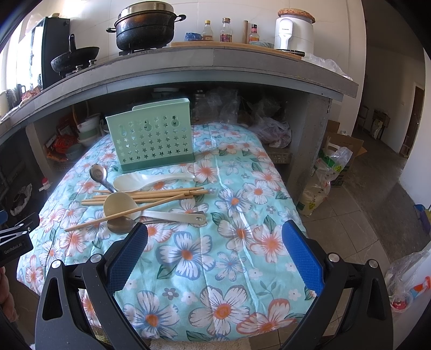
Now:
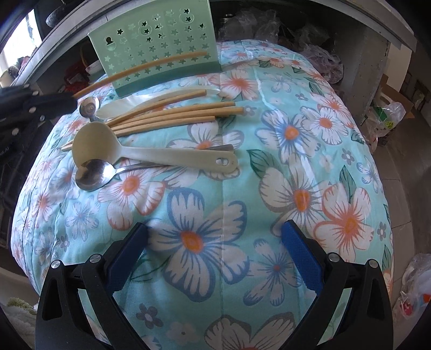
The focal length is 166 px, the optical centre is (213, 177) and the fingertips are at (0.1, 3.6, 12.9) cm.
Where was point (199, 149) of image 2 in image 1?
[186, 213]
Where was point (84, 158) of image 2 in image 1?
[111, 213]
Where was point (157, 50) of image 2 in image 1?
[154, 143]
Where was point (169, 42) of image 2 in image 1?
[162, 138]
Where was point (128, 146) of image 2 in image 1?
[145, 209]
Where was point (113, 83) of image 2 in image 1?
[119, 159]
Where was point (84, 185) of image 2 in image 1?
[117, 231]
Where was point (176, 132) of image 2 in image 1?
[172, 204]
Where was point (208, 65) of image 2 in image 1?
[186, 156]
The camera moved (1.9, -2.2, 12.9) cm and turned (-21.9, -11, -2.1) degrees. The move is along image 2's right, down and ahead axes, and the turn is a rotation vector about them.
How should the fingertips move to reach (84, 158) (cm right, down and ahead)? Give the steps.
In image 1: (111, 213)
Lens distortion: too large to triangulate
Estimated depth ~ 13.4 cm
Right of the camera ~ -13.6 cm
Down from the camera ~ -2.0 cm
Offset = (right, down, depth) - fingertips = (-13.6, -2.0, 13.4) - (0.1, 3.6, 12.9) = (-13.7, -5.6, 0.5) cm
Between the fingers? no
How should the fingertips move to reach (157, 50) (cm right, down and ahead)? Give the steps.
In image 1: (154, 143)
Lens distortion: too large to triangulate
Estimated depth ~ 17.4 cm
Right of the camera ~ -8.0 cm
Down from the camera ~ -18.1 cm
Offset = (right, down, depth) - fingertips = (-8.0, -18.1, 17.4) - (0.1, 3.6, 12.9) = (-8.1, -21.7, 4.5) cm
Between the fingers? no
